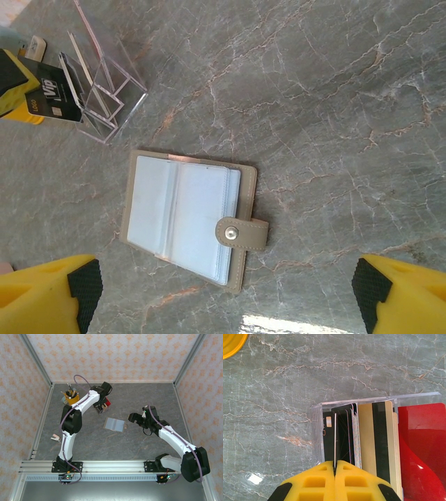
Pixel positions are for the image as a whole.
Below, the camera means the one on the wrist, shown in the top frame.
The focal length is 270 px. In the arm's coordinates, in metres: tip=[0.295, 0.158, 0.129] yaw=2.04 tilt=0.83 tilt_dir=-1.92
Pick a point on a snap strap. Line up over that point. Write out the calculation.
Snap strap: pixel (244, 233)
Spot straight below the gripper: (328, 231)
Gap right in the image ~ -0.053 m
Gap up in the image ~ -0.002 m
Image right, in the arm's axes = (cos(yaw), sin(yaw)) = (cos(2.04), sin(2.04)) = (-0.452, 0.892)
Image up, in the arm's axes = (-sin(yaw), cos(yaw)) = (-0.892, -0.452)
Move = gap right * image right + gap up * image up = -0.053 * (-0.452, 0.892) + (-0.002) * (-0.892, -0.452) = (0.026, -0.046) m
New position = tip + move = (0.295, 0.158) + (0.026, -0.046) = (0.321, 0.112) m
Distance to move = sqrt(0.026**2 + (-0.046)**2) = 0.053 m
Lined up before the move (within 0.02 m)? 0.053 >= 0.02, so no
